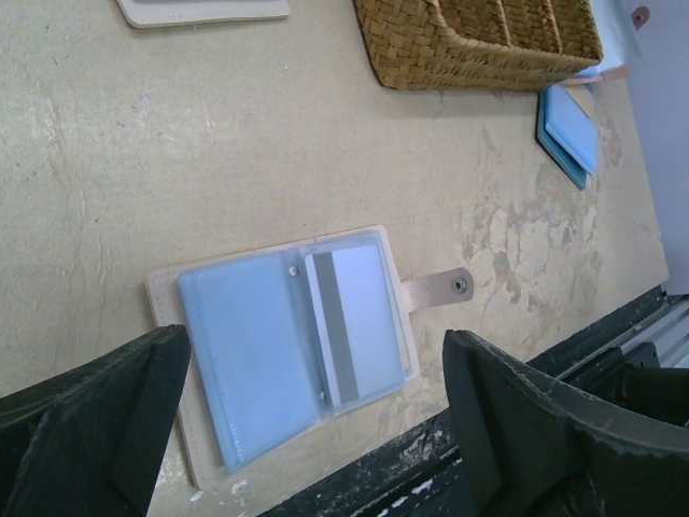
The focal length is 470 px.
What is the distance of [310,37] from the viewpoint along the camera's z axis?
29.9 cm

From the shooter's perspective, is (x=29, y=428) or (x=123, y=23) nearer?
(x=29, y=428)

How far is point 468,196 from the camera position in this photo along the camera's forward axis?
383 millimetres

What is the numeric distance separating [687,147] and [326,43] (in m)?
0.600

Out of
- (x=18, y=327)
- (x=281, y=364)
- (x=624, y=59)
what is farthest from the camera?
(x=624, y=59)

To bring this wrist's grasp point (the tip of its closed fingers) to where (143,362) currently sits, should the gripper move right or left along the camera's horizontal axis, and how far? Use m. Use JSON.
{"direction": "left", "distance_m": 0.040}

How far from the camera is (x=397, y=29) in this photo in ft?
0.996

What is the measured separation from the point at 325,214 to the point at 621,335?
0.426 metres

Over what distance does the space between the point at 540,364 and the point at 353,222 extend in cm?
23.7

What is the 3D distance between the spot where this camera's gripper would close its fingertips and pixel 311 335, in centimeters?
11.2

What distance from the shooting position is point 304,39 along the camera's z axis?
29.5cm

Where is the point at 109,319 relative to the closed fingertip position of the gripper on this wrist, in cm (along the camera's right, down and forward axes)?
(-9.4, 0.2, 5.4)

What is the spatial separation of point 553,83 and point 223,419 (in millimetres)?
431

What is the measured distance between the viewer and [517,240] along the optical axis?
1.375 ft

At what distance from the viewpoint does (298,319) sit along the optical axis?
25.3 cm

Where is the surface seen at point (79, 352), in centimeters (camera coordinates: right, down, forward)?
(-11.2, 4.0, 19.3)

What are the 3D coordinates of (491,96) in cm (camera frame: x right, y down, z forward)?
(13.4, -14.8, 42.6)

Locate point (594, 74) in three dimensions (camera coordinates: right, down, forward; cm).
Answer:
(28.3, -20.7, 52.6)

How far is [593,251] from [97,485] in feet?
1.765

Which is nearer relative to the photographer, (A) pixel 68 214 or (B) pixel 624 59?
(A) pixel 68 214

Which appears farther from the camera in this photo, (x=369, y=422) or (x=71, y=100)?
(x=369, y=422)

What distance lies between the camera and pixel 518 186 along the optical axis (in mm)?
434

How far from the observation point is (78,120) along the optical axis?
8.07 inches

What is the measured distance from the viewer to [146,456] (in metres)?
0.114

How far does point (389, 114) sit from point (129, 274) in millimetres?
212

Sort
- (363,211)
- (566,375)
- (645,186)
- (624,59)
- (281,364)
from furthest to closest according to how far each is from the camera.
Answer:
(645,186), (624,59), (566,375), (363,211), (281,364)

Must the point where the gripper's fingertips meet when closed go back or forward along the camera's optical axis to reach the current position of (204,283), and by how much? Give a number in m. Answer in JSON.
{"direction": "forward", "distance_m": 0.069}
